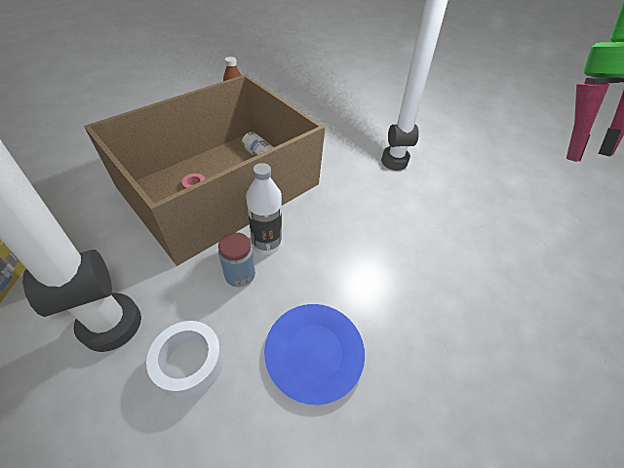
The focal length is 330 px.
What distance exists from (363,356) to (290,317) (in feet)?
0.480

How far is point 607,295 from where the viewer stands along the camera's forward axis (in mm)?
700

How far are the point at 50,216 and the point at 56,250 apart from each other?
0.138 feet

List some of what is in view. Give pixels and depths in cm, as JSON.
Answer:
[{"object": "plate", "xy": [314, 354], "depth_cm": 57.6}, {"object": "bottle", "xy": [264, 212], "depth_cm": 60.5}, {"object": "jar", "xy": [237, 258], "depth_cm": 57.9}]

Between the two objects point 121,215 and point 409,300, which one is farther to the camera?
point 121,215

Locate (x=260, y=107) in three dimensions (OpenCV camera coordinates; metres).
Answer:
(-0.135, -0.333, 0.868)

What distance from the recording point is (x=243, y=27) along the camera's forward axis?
1490mm

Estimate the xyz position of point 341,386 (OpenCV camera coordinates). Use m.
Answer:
(0.049, 0.249, 0.537)

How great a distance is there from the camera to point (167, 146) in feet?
2.693

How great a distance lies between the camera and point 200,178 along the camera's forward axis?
81.2 cm

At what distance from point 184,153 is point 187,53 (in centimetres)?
67.1

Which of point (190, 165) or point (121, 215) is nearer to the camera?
point (121, 215)

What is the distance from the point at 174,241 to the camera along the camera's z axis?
62.5cm

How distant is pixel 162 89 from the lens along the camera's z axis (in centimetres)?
110.8

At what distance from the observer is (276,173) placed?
711 mm

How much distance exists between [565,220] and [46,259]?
3.502ft

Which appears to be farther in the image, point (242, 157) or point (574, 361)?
point (242, 157)

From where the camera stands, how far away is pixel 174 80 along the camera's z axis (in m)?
1.150
